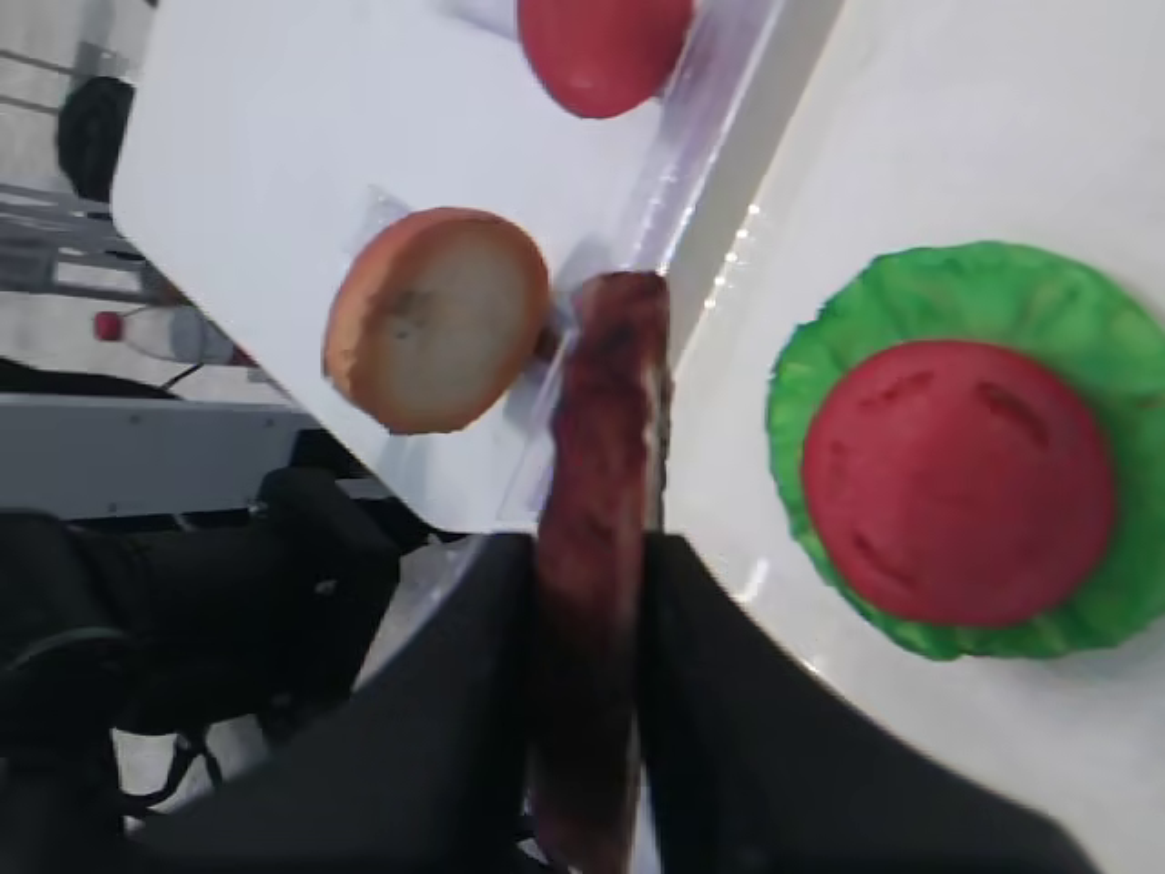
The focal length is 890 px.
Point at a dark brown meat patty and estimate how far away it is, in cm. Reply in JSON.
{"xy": [601, 456], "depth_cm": 10.7}
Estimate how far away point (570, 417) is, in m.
0.112
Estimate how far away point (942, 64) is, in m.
0.285
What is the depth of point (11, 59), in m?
2.890
